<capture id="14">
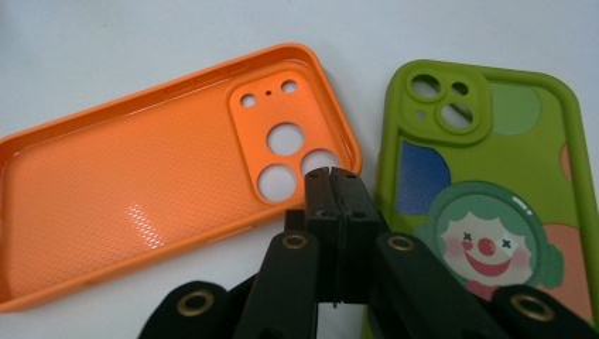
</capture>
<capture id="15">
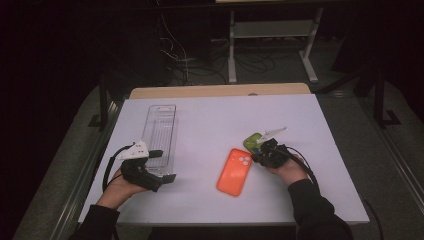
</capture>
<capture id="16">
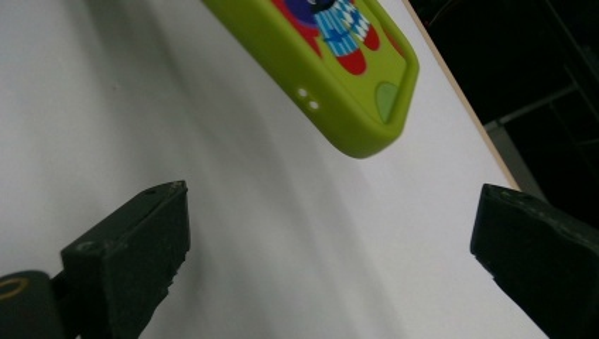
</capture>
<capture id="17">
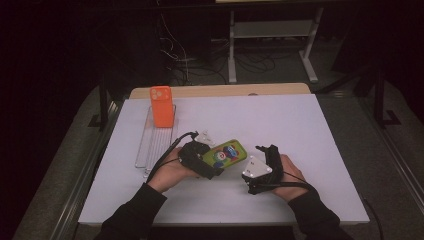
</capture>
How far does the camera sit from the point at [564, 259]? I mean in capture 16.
0.064 m
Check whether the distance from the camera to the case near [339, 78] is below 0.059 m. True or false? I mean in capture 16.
False
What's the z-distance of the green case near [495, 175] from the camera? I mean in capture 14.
0.115 m
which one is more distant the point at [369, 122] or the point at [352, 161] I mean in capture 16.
The point at [352, 161]
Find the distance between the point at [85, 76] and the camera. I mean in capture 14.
0.161 m
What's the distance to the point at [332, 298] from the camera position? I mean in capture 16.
0.156 m
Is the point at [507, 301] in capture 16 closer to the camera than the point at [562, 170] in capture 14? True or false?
False
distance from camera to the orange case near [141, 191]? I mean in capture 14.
0.133 m
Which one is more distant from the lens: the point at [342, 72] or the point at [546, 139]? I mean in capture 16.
The point at [546, 139]
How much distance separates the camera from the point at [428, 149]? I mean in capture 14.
0.121 m
